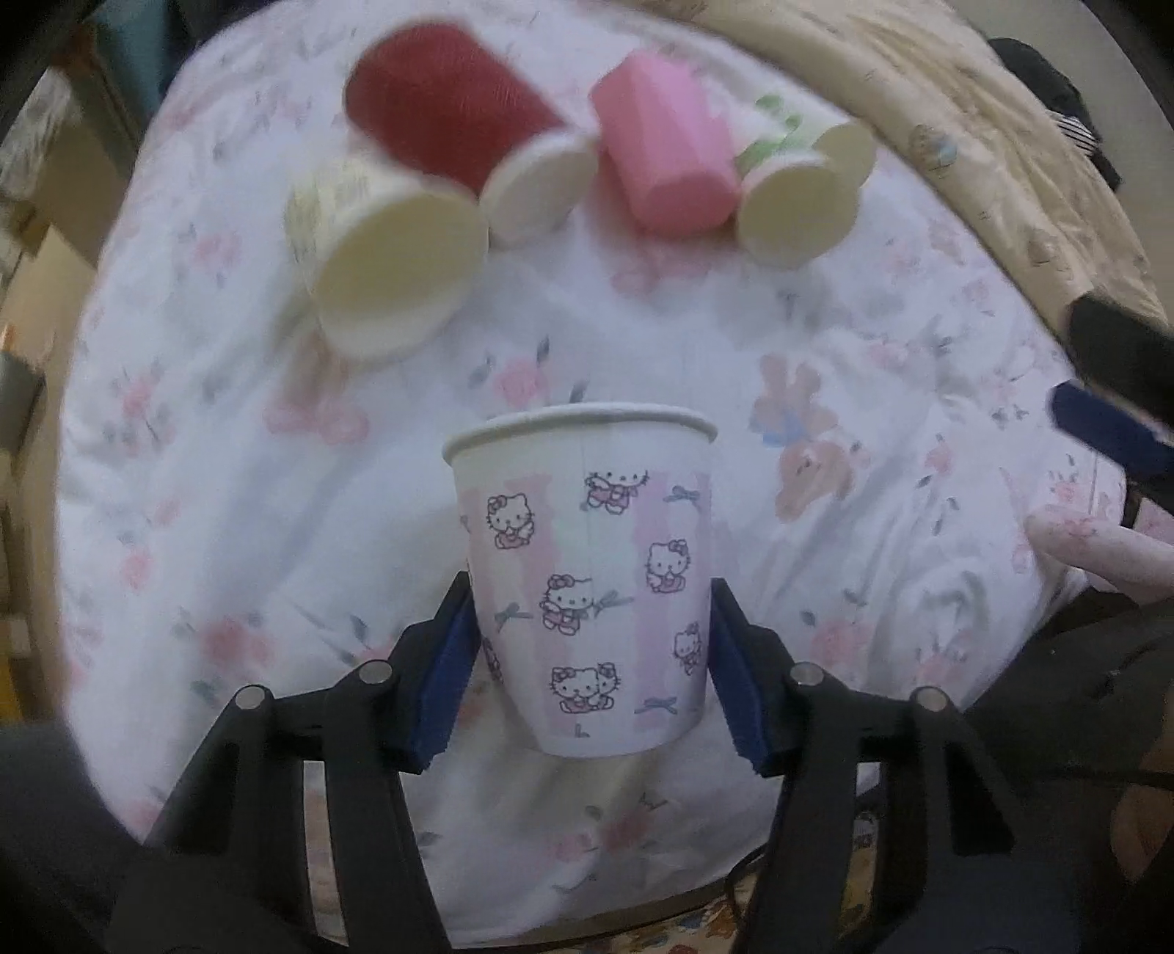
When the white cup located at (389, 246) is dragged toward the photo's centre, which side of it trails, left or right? Left.
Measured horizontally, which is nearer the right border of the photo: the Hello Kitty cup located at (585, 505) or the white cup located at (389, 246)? The Hello Kitty cup.
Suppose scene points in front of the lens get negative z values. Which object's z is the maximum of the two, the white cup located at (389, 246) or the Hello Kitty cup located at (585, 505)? The Hello Kitty cup.
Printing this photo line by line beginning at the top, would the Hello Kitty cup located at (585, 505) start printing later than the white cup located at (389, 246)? Yes.
